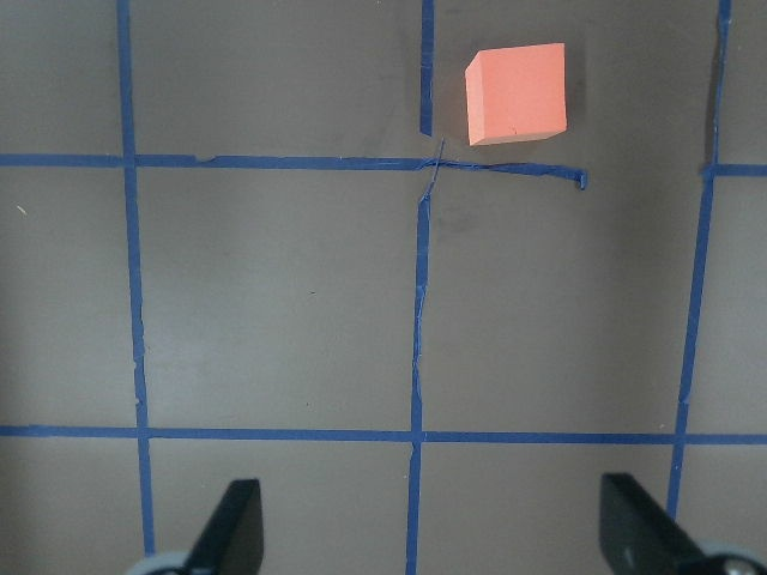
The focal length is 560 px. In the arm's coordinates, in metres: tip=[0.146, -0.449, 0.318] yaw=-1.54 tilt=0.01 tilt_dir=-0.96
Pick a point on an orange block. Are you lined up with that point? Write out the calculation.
Orange block: at (515, 84)
Going straight down, the gripper lands at: (398, 320)
Error right in the image ≈ 0.085 m
Error up in the image ≈ 0.178 m
Image right, in the arm's axes = (cos(yaw), sin(yaw)) = (cos(-1.54), sin(-1.54)) = (0.031, -1.000)
Image up, in the arm's axes = (-sin(yaw), cos(yaw)) = (1.000, 0.031)
Move = error right × image right + error up × image up = 0.085 × (0.031, -1.000) + 0.178 × (1.000, 0.031) = (0.181, -0.079) m
Goal = tip + move = (0.146, -0.449) + (0.181, -0.079) = (0.327, -0.528) m
Distance to move = √(0.181² + (-0.079)²) = 0.197 m
Lined up (within 0.02 m)? 0.197 ≥ 0.02, so no
